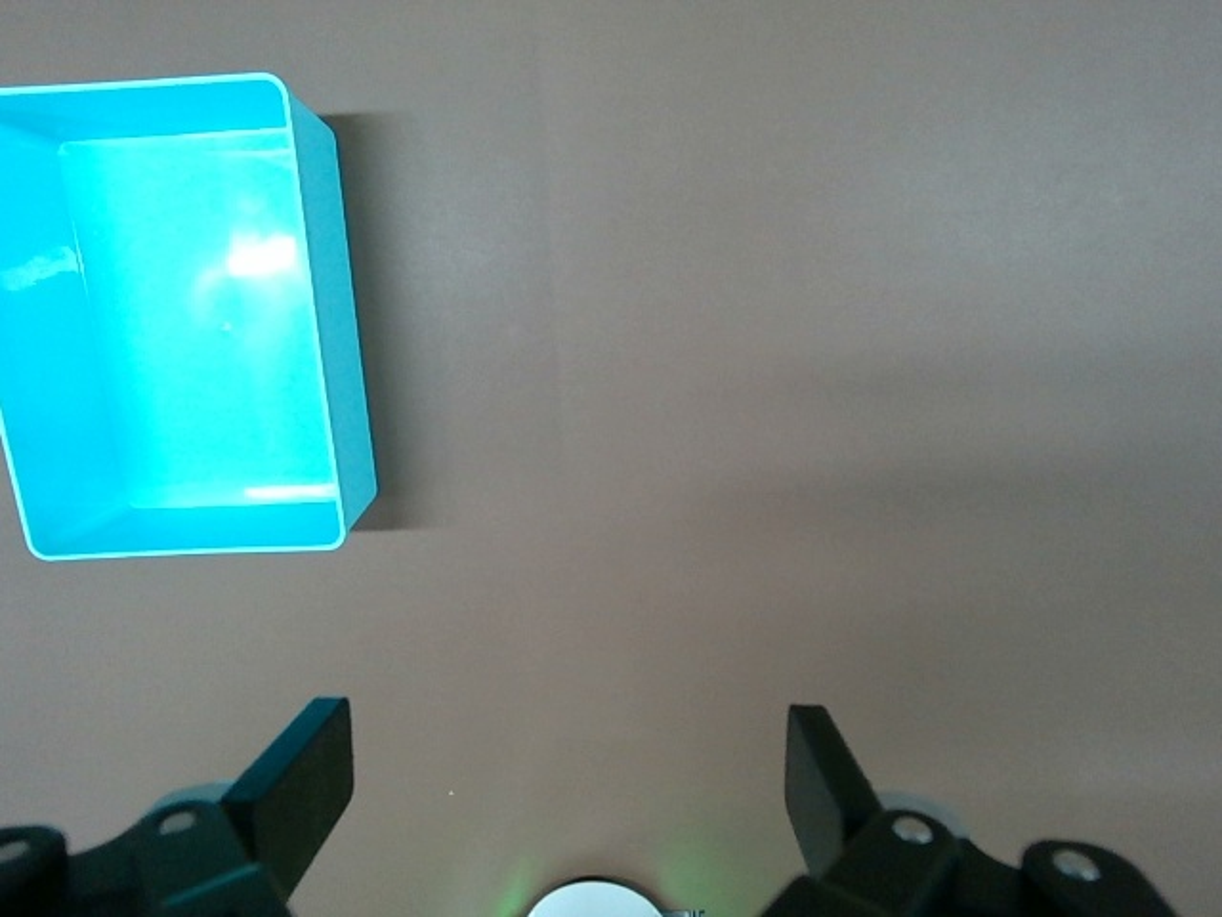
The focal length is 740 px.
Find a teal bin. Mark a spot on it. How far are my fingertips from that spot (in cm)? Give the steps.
Where the fingertips would meet: pixel (570, 746), depth ≈ 16.4 cm
Teal bin: pixel (184, 415), depth ≈ 61.8 cm
Forward = object depth - fingertip depth = 61.8 - 16.4 = 45.4 cm
Right of the fingertips ≈ -35.4 cm
Down from the fingertips ≈ -10.5 cm
Distance = √(forward² + right² + down²) = √(45.4² + (-35.4)² + (-10.5)²) = 58.5 cm
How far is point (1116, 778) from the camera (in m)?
0.68
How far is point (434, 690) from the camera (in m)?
0.67
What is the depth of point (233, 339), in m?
0.60
